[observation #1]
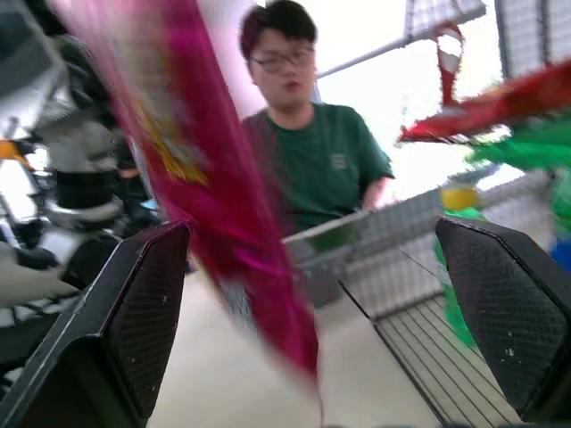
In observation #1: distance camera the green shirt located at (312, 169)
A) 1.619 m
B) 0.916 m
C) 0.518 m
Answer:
B)
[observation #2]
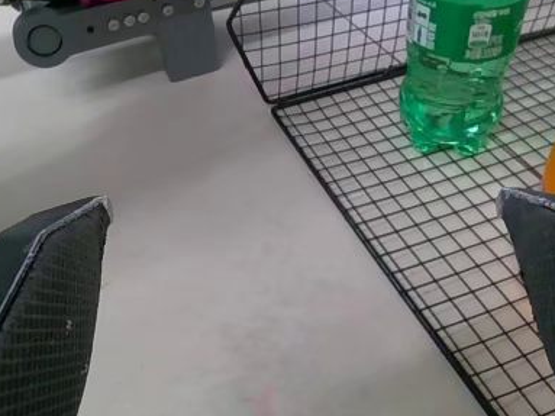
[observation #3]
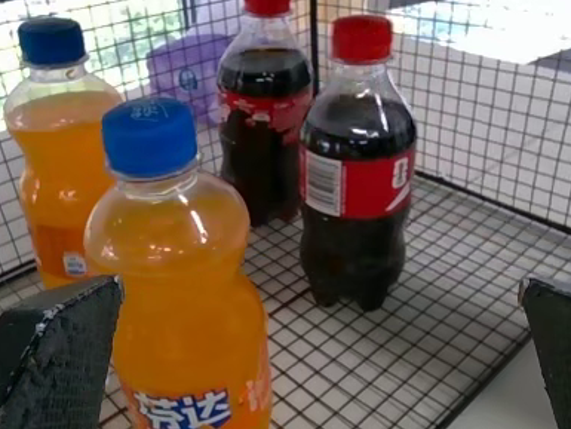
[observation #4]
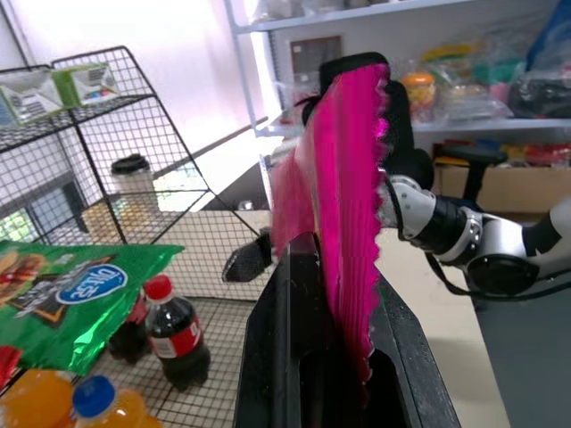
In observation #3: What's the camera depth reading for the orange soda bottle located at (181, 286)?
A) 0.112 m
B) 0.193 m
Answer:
B)
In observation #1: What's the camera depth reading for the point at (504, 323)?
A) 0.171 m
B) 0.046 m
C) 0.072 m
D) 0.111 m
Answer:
C)
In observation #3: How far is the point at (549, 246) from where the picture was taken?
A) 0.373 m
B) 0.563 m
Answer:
A)
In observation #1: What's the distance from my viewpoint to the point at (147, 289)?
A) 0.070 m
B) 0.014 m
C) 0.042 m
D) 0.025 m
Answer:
A)
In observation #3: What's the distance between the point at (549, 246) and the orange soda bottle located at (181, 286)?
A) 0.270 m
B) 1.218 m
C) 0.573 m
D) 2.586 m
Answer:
A)
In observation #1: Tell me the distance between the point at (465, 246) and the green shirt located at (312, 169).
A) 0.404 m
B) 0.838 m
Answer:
B)
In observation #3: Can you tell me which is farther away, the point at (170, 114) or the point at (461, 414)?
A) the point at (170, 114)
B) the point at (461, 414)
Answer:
B)
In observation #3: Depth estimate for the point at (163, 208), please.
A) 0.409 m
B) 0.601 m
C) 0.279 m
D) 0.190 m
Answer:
D)
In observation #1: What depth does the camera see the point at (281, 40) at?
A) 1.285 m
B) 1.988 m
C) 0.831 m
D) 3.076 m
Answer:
C)
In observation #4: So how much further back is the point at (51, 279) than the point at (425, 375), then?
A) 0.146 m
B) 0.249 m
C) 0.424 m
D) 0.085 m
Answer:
B)
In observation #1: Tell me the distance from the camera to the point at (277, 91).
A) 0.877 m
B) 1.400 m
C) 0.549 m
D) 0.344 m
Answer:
A)
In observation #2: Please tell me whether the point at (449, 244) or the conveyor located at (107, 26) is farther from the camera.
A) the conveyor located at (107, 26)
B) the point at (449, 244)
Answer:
A)
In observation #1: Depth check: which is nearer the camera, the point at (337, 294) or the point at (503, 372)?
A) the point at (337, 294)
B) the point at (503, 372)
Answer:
B)
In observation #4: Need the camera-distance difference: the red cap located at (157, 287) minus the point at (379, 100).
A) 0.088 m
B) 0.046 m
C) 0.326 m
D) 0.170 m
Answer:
C)
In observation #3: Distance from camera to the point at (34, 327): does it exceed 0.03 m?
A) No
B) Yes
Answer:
B)
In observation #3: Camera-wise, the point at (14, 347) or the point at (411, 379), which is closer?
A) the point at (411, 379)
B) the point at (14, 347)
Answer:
B)
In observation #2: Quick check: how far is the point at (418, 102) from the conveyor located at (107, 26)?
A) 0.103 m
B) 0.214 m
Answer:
B)
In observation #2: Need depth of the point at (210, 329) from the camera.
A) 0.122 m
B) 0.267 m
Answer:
B)
